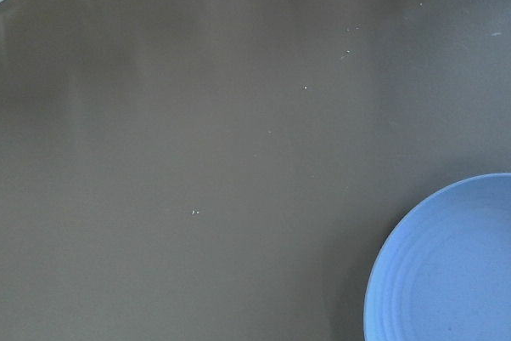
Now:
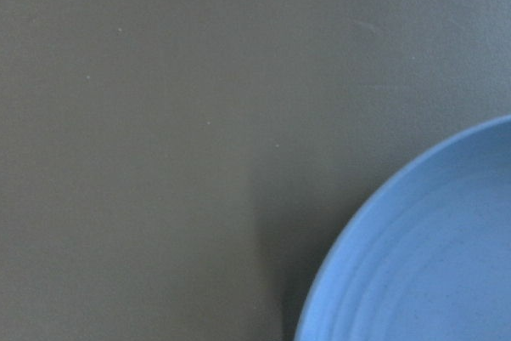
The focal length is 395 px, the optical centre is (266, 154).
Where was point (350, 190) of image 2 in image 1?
[386, 210]
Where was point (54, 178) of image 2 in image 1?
[239, 205]
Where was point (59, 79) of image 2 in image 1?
[240, 157]
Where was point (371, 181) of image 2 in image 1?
[396, 205]
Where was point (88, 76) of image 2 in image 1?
[253, 155]
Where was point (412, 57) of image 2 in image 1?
[419, 138]
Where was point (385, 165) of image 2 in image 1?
[404, 197]
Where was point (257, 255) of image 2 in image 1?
[338, 243]
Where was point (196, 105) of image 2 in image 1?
[305, 168]
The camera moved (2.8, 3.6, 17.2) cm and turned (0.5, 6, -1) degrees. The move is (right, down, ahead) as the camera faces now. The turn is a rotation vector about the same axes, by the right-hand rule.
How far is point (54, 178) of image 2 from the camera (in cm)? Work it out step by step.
Same point in image 1: (239, 205)
Lens distortion: small
Without the rotation = (239, 205) rotated by (-0.5, -6, 1) degrees = (196, 208)
Shift in x = 196 - 54 = 142 px
Pixels from centre = 196 - 266 = -70 px
Depth = (focal length × move right - pixels from centre × move ahead) / shift = (395 × 2.8 - (-70) × 17.2) / 142 = (1106 - (-1204)) / 142 = 2310 / 142 = 16.3 cm
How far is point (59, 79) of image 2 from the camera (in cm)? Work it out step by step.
Same point in image 1: (240, 157)
Lens distortion: small
Without the rotation = (240, 157) rotated by (-0.5, -6, 1) degrees = (198, 160)
Shift in x = 198 - 59 = 139 px
Pixels from centre = 198 - 266 = -68 px
Depth = (focal length × move right - pixels from centre × move ahead) / shift = (395 × 2.8 - (-68) × 17.2) / 139 = (1106 - (-1169.6)) / 139 = 2275.6 / 139 = 16.4 cm
